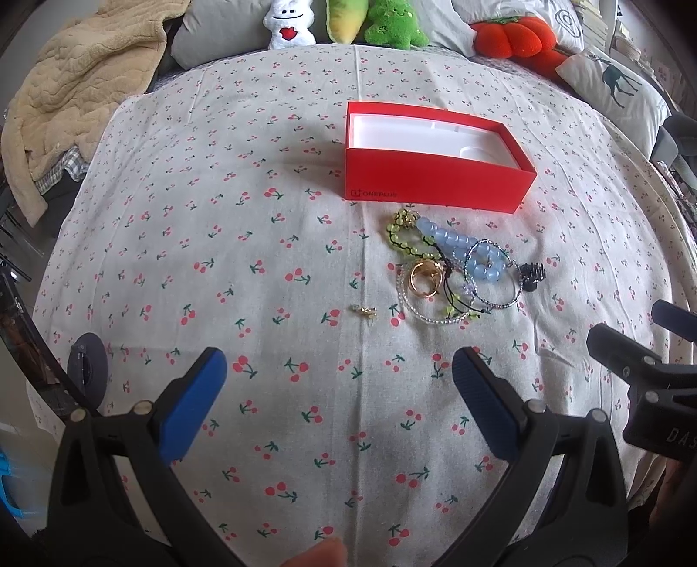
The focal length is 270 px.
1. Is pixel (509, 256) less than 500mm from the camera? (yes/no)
yes
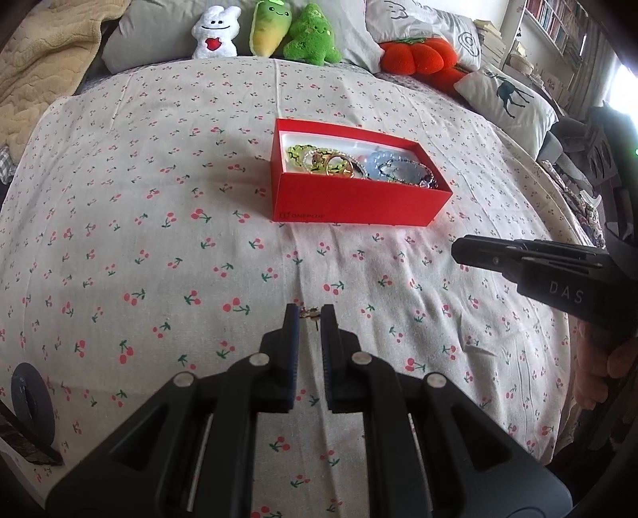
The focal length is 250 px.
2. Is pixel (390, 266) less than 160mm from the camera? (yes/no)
no
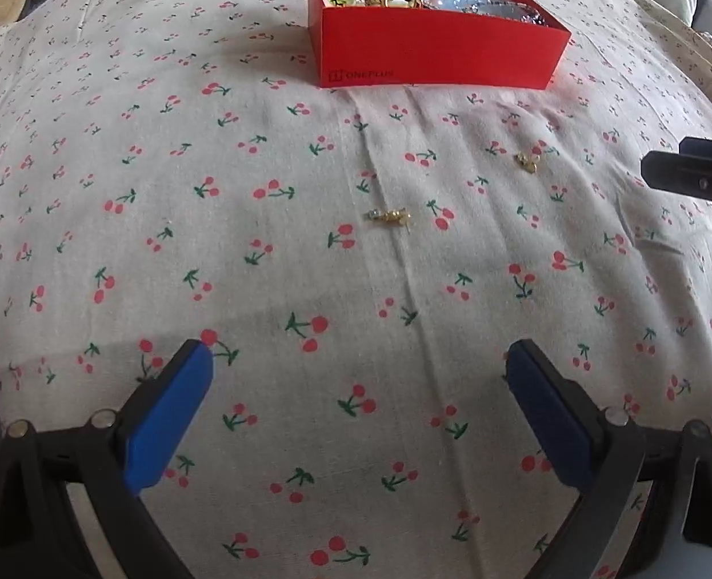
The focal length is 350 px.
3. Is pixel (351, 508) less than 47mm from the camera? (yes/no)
no
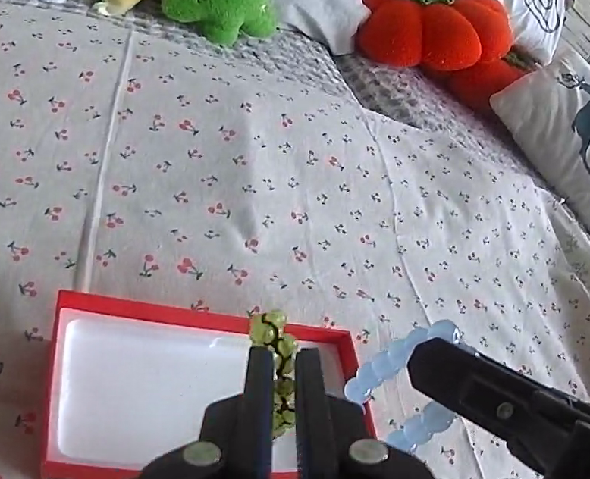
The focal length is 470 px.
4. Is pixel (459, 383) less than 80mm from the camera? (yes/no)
no
